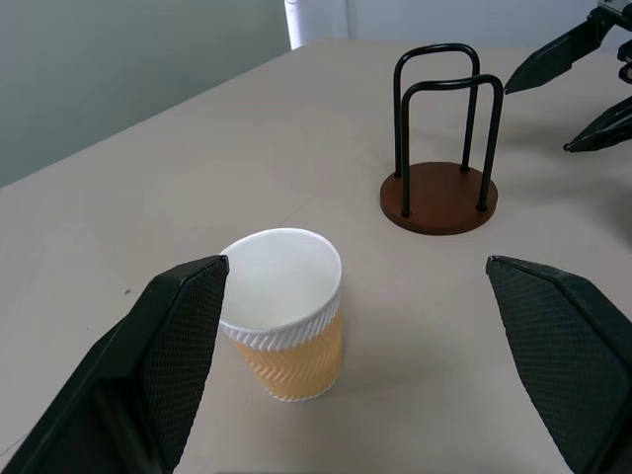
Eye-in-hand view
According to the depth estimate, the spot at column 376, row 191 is 387 millimeters from the camera.
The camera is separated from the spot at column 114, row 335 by 64 millimeters.
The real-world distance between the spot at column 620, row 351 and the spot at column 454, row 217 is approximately 279 millimeters.
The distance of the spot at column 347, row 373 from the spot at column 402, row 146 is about 171 millimeters.
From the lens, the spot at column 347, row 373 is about 245 millimeters away.
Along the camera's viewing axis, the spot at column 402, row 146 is 298 millimeters out.
